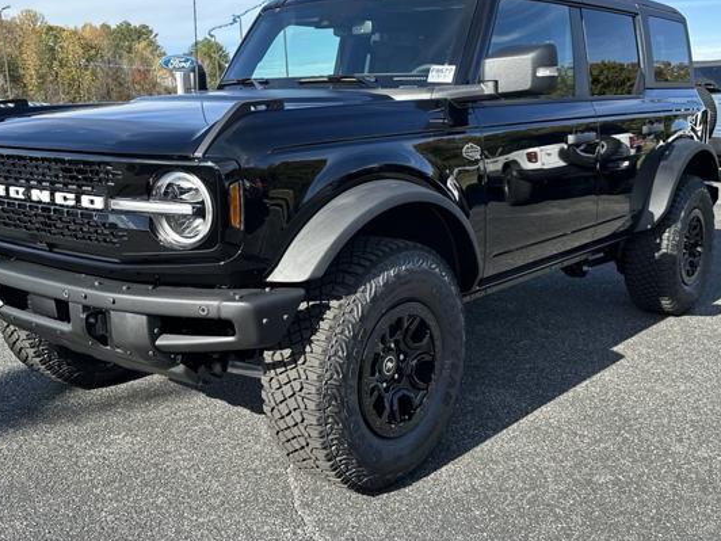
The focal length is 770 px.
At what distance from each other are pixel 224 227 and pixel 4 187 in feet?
3.16

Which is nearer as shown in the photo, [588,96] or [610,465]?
[610,465]

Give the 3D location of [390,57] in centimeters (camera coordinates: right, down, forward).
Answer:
(14, -95, 341)

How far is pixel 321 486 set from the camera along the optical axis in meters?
2.78

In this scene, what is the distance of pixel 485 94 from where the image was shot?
3.12 m

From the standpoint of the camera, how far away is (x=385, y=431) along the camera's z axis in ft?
8.95

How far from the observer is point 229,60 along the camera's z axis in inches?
161

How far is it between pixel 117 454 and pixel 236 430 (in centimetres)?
49

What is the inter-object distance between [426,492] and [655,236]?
2641 millimetres

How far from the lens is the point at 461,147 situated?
3.02 m

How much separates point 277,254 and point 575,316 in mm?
3053

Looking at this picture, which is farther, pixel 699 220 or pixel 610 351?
pixel 699 220

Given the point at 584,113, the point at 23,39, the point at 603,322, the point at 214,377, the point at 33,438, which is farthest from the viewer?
the point at 23,39

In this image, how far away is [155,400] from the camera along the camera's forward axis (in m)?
3.56

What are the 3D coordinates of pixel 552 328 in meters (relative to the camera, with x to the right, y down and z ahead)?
(1.16, 0.35, 4.64)

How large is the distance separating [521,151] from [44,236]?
1.99 m

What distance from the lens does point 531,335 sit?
177 inches

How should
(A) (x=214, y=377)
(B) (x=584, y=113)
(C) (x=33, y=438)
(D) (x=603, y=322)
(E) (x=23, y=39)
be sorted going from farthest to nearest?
(E) (x=23, y=39)
(D) (x=603, y=322)
(B) (x=584, y=113)
(C) (x=33, y=438)
(A) (x=214, y=377)

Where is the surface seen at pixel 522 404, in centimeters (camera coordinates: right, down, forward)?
(73, 61, 348)

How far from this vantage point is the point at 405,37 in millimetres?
3411

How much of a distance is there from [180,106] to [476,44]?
127 cm

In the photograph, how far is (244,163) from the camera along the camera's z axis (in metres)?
2.24

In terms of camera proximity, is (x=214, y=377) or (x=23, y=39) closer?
(x=214, y=377)
